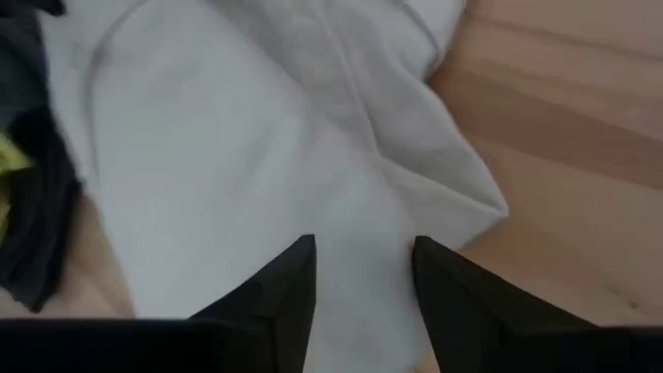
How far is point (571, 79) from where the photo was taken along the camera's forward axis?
0.449 feet

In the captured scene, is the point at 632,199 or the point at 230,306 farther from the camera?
the point at 632,199

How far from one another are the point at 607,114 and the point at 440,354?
118 mm

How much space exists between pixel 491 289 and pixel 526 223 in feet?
0.312

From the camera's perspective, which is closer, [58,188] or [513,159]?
[513,159]

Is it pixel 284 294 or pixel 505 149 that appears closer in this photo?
pixel 284 294

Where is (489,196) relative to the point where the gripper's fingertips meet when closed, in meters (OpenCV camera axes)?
(0.057, -0.015, 0.037)

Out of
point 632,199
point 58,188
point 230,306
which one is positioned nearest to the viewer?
point 230,306

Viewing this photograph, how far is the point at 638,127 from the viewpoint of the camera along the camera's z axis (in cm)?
12.8

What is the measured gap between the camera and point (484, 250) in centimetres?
15.6

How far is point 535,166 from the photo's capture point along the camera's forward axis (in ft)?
0.474

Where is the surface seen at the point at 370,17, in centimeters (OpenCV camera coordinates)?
(1.8, -8.5, 16.6)

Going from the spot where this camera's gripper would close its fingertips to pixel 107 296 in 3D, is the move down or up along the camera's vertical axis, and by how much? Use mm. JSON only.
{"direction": "down", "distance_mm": 79}

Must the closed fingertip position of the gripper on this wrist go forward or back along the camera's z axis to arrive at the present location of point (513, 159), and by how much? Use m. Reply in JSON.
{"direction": "forward", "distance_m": 0.039}

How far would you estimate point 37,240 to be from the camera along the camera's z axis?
0.321m

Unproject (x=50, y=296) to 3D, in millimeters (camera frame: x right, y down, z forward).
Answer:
(-290, 110, 341)

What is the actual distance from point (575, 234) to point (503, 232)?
0.088 ft

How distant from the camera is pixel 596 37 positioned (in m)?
0.132

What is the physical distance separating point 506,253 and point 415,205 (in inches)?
1.82

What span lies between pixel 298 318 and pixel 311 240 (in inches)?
1.07

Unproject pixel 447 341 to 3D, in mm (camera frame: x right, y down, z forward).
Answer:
(27, 36, 79)

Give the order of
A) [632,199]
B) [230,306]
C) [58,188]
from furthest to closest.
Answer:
[58,188] > [632,199] > [230,306]

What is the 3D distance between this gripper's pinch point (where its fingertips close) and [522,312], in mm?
55

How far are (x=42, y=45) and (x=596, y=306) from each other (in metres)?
0.428

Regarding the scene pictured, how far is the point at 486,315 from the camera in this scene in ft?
0.203

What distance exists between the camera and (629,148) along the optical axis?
0.129 meters

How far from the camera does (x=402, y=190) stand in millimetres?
151
